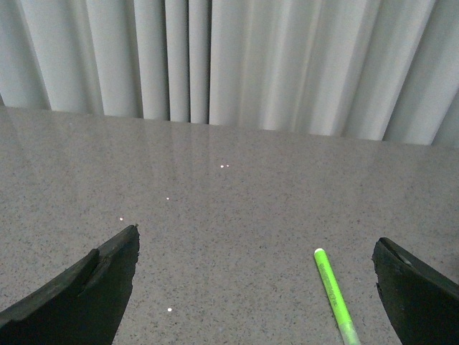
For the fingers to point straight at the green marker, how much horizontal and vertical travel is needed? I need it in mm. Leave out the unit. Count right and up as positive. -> 109, -209
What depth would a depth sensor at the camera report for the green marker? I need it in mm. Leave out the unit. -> 305
